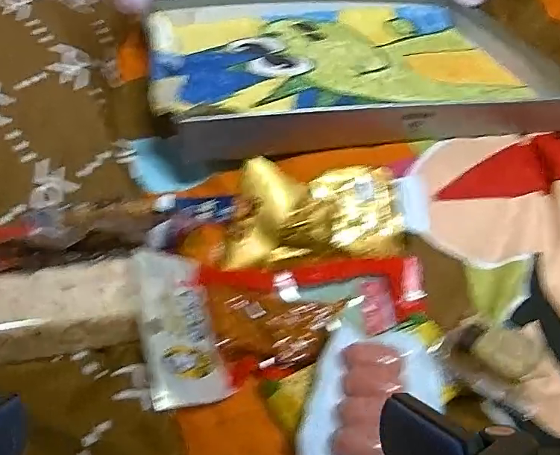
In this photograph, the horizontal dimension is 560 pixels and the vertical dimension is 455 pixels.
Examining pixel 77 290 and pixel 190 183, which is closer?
pixel 77 290

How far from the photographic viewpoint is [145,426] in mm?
217

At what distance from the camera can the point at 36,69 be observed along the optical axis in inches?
13.30

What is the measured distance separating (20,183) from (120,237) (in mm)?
81

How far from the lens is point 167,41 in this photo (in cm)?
48.3

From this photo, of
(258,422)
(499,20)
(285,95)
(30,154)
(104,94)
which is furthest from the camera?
(499,20)

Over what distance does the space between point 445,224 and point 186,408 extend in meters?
0.205

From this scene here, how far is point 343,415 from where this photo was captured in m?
0.233

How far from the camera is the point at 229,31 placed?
20.57 inches

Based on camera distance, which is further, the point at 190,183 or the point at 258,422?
the point at 190,183

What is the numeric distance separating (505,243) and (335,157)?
130 millimetres

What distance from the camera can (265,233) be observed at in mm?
283

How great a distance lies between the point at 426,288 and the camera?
31.9 centimetres

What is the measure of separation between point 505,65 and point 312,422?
43.9cm

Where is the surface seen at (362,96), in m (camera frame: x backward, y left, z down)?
(-0.439, -0.069, -0.106)

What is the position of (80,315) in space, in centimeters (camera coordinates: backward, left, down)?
(-24.0, 9.1, 4.0)

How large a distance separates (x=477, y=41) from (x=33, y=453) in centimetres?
55.9

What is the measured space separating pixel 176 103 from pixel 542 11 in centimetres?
43.9

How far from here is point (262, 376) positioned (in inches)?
10.18

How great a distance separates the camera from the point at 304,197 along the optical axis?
0.298 meters

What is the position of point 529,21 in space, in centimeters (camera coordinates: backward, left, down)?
(-53.4, -27.8, -22.6)

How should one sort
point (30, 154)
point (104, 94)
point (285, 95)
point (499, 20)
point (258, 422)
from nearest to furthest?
point (258, 422) → point (30, 154) → point (104, 94) → point (285, 95) → point (499, 20)

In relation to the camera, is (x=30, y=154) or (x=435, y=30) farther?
(x=435, y=30)
